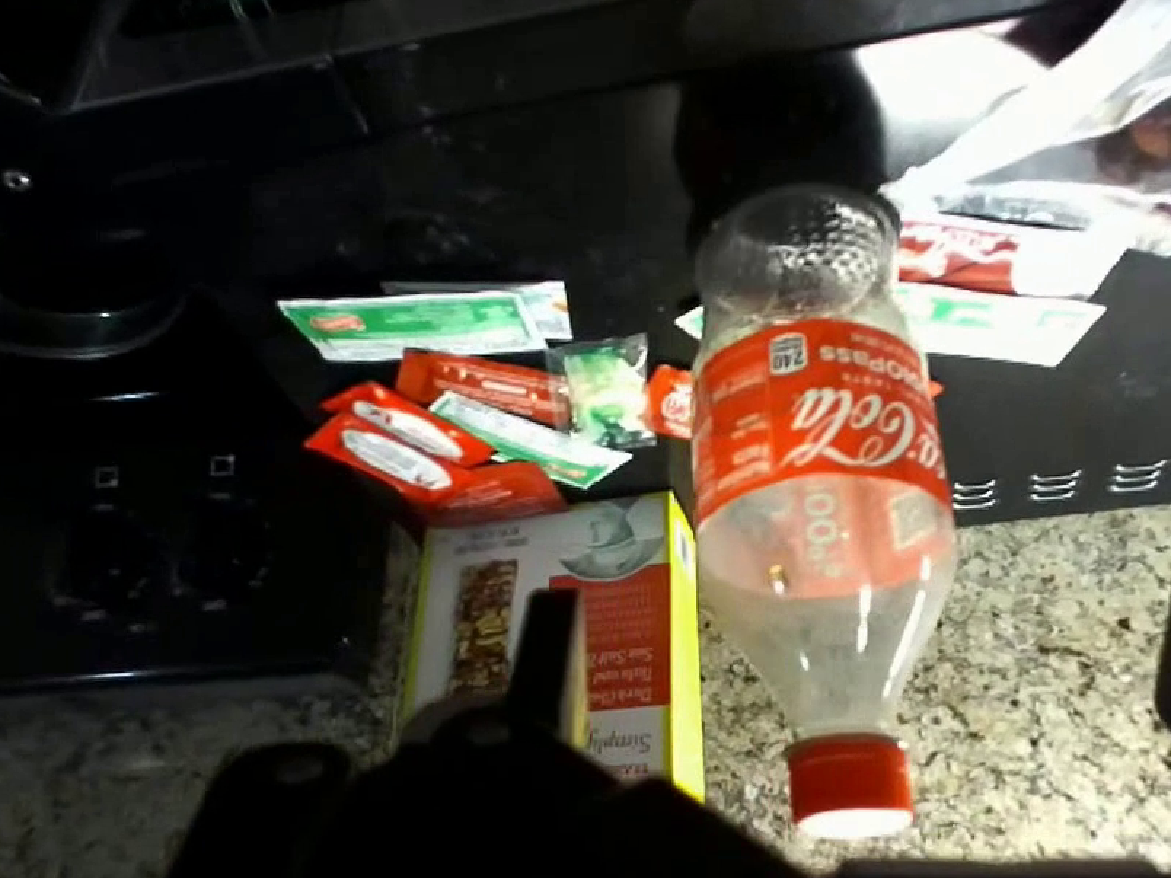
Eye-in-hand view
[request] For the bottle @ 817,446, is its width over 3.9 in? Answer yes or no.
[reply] No
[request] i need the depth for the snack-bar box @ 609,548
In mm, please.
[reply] It's about 535 mm away.
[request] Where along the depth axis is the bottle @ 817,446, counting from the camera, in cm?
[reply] Roughly 27.4 cm.
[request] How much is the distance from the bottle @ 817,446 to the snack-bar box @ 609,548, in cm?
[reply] That's roughly 27.3 cm.
